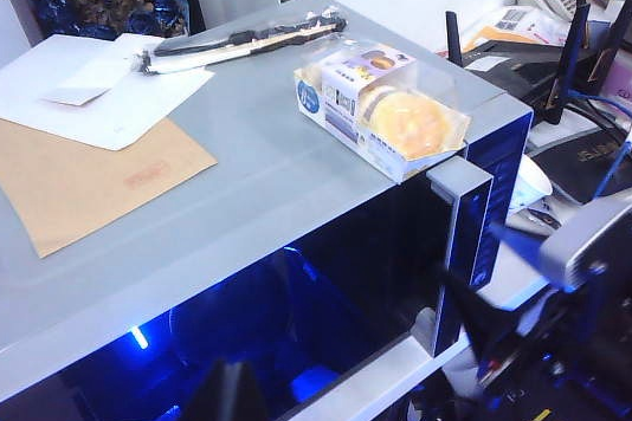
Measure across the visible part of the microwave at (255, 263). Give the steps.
Real span ≈ 31.9 cm
Endpoints: (204, 87), (299, 410)
Span in the image = √((299 - 204)² + (410 - 87)²) = 337 px
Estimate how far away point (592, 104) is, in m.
0.81
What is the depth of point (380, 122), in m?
0.38
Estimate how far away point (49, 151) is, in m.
0.46
